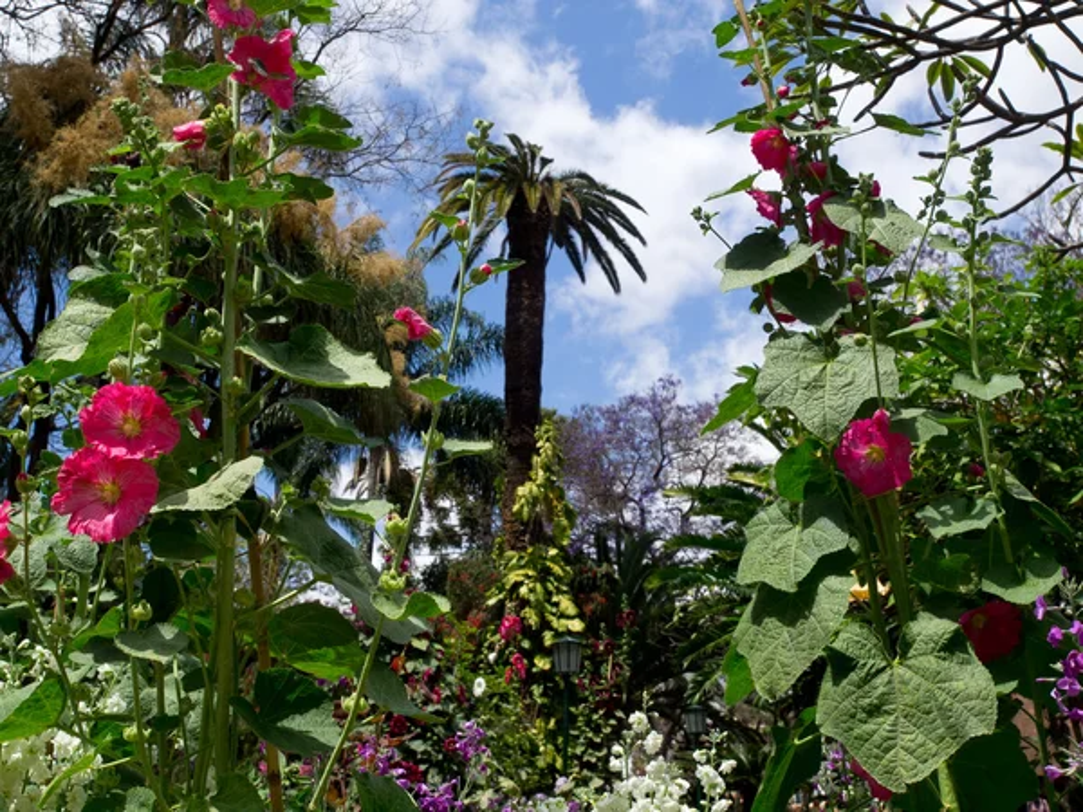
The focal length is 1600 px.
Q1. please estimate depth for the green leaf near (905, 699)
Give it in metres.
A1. 1.65

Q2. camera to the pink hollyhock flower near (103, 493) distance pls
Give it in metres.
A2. 1.55

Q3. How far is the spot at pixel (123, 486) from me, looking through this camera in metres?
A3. 1.55

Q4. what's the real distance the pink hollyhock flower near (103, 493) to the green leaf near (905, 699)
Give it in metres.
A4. 0.84

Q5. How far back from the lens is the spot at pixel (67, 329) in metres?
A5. 1.63

